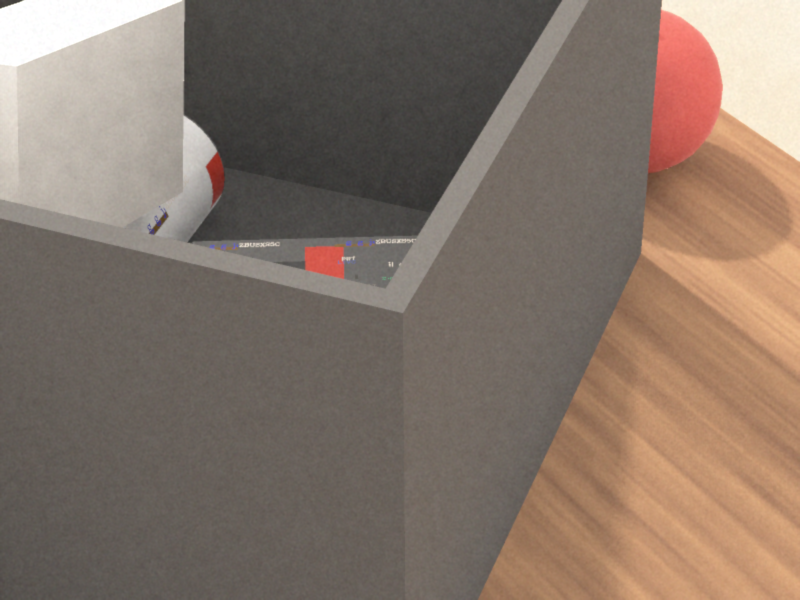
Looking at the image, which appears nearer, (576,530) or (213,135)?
(576,530)

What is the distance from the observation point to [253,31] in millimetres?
802

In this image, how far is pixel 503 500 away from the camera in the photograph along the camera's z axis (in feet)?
2.200

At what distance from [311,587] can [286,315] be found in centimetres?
10.0

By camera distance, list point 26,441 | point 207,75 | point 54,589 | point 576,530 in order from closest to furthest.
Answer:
1. point 26,441
2. point 54,589
3. point 576,530
4. point 207,75

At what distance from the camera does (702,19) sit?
3.745 ft

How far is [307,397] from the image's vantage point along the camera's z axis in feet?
1.783

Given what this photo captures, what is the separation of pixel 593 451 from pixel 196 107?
230 millimetres

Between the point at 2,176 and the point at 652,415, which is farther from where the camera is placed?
the point at 652,415

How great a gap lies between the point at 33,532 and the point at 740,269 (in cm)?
31.1

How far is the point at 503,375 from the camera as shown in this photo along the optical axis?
2.071ft

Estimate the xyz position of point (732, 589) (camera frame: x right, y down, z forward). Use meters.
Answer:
(0.108, 0.094, 0.670)

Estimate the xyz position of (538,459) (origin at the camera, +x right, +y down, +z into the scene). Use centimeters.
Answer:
(4.7, 5.5, 70.9)

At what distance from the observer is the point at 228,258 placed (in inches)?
20.88

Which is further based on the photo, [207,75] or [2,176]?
[207,75]

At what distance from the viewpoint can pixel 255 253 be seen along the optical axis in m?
0.762

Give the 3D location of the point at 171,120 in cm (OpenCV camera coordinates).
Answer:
(-8.0, -6.3, 72.7)

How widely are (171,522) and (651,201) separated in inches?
12.20

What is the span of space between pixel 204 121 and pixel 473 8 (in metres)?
0.138

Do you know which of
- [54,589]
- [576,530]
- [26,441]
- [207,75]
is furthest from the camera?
[207,75]

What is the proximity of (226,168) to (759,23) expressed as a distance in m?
0.376

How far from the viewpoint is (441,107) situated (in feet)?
2.596

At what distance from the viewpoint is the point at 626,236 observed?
772 mm
